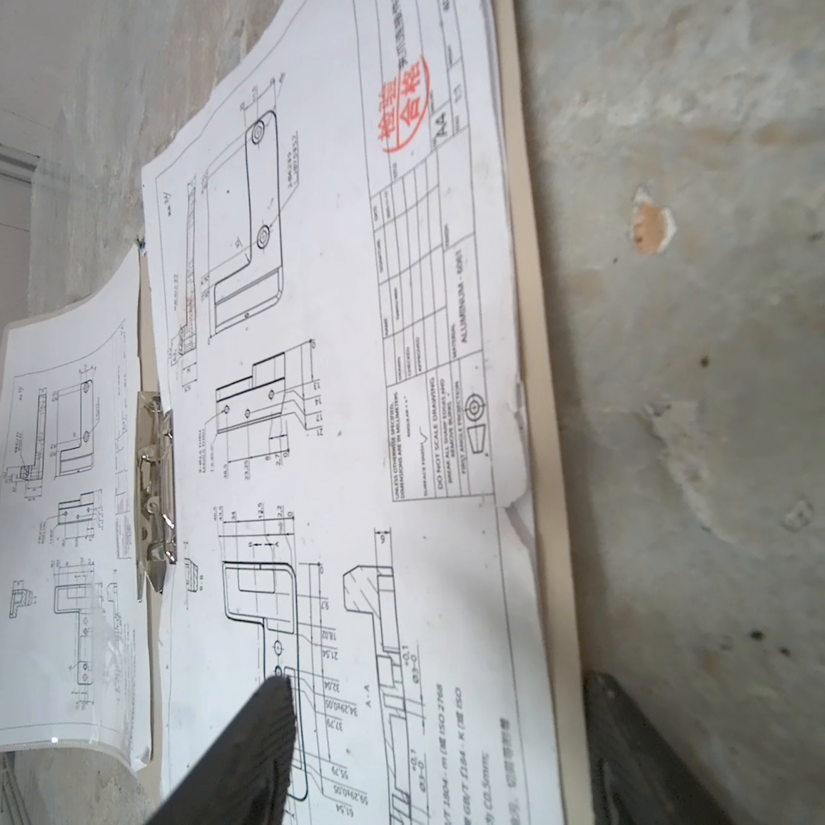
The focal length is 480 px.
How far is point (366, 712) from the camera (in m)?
0.144
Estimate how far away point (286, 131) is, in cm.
18.4
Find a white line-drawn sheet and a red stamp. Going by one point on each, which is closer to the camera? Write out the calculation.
White line-drawn sheet: pixel (53, 669), depth ~ 30.6 cm
Red stamp: pixel (405, 98), depth ~ 14.0 cm
Compare the depths: 14.0 < 30.6
Answer: red stamp
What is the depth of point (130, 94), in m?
0.338
